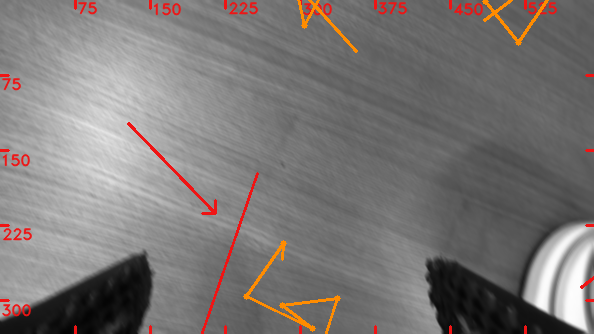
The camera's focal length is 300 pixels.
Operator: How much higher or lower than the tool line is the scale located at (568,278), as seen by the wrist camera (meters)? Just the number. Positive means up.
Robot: -0.112
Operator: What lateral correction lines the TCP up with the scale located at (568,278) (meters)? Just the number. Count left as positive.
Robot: -0.216
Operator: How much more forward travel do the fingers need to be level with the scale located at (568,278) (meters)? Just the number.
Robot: 0.105
